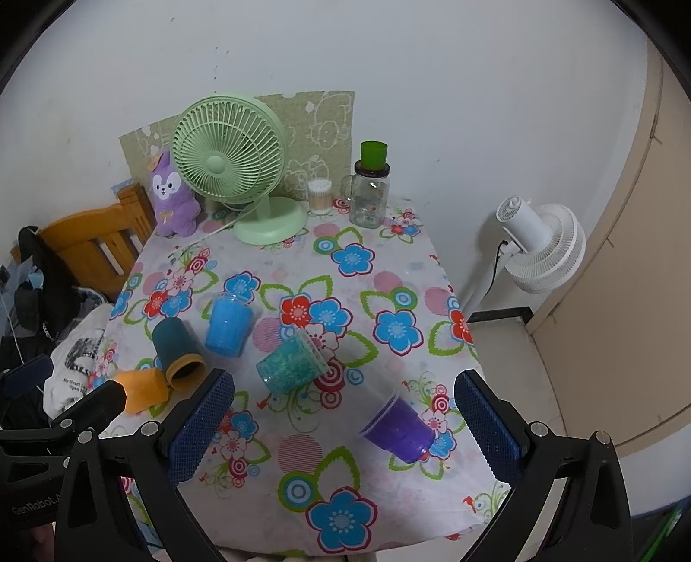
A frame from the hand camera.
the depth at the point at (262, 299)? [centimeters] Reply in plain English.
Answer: From where the picture was taken, the point at (262, 299) is about 44.5cm away.
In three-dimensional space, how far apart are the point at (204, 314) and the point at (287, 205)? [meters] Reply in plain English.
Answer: The real-world distance between the point at (204, 314) and the point at (287, 205) is approximately 0.323m.
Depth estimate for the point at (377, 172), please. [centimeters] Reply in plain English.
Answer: The point at (377, 172) appears at a camera distance of 47.7cm.
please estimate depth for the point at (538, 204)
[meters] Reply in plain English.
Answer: Measured from the camera, the point at (538, 204) is 0.697m away.
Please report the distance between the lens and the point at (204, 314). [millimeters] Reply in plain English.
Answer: Looking through the camera, the point at (204, 314) is about 427mm away.
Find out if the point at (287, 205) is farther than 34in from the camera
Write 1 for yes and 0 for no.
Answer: 0
